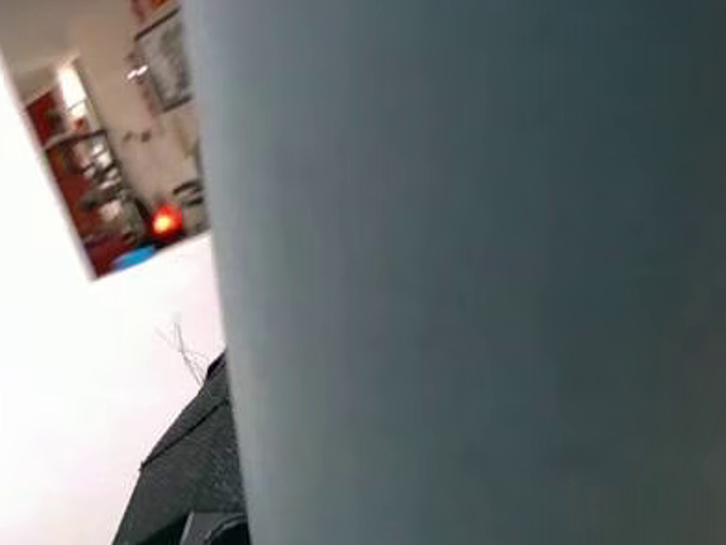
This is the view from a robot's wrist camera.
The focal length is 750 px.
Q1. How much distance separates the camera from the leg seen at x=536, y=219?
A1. Its depth is about 1.8 in.

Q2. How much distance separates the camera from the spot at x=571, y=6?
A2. Its depth is about 1.6 in.

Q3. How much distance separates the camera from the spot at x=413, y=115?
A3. Its depth is about 1.8 in.

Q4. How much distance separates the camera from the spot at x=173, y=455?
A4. Its depth is about 3.0 in.

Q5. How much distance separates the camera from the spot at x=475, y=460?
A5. Its depth is about 2.2 in.

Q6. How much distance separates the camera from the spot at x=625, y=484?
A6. Its depth is about 2.1 in.

